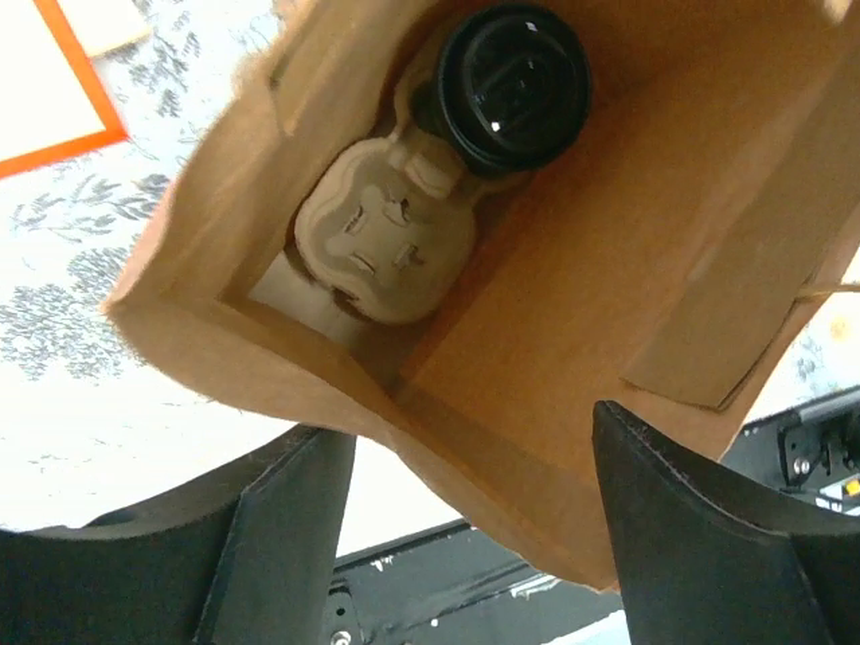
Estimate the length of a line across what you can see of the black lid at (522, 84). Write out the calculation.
Physical size: about 8.4 cm
Edge pixels: (438, 106), (588, 68)
Size in the image = sqrt((588 - 438)^2 + (106 - 68)^2) = 155 px
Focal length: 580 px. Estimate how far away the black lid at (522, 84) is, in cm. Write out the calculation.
Depth = focal length * physical size / size in the image = 580 * 8.4 / 155 = 31.4 cm
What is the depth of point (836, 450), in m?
0.57
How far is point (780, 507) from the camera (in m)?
0.07
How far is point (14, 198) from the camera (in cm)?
34.1
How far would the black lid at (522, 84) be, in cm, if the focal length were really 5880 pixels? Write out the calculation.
Depth = focal length * physical size / size in the image = 5880 * 8.4 / 155 = 318.7 cm
